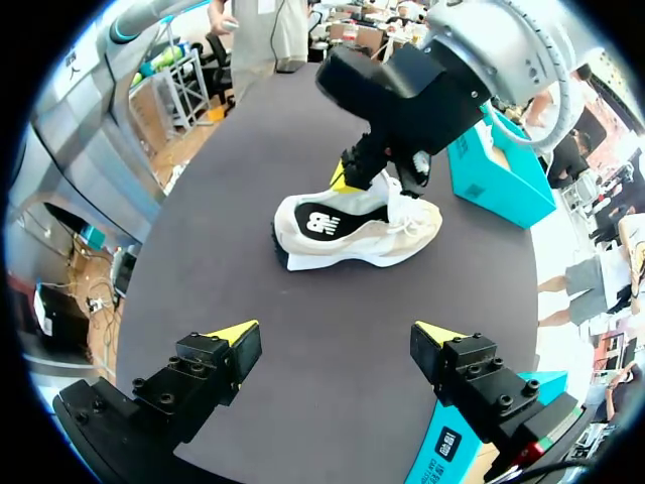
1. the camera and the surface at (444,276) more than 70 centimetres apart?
No
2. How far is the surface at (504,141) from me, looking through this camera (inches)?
Roughly 21.1 inches
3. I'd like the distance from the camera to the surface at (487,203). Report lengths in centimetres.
Roughly 42.7 centimetres
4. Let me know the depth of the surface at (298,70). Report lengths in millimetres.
Roughly 616 millimetres
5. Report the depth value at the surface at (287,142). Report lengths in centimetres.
Roughly 44.3 centimetres
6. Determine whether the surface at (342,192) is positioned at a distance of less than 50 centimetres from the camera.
Yes
